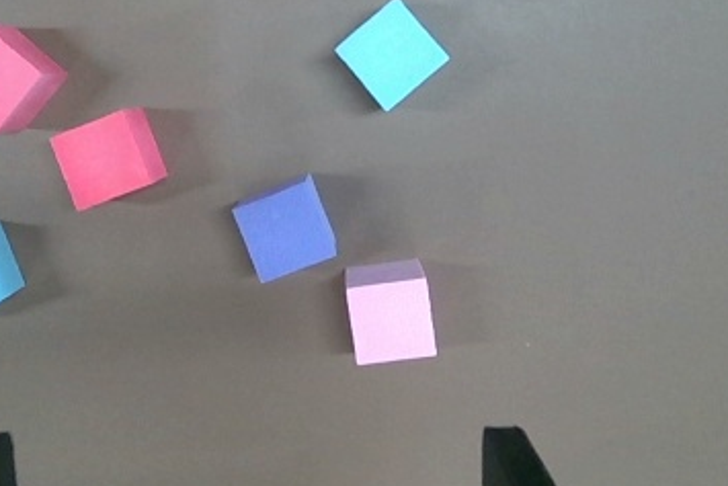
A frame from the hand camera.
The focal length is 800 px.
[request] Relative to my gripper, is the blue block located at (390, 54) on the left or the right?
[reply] Pretty sure it's right.
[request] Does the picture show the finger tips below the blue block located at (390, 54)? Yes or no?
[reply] Yes.
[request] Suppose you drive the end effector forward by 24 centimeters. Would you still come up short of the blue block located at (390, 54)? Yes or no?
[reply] yes
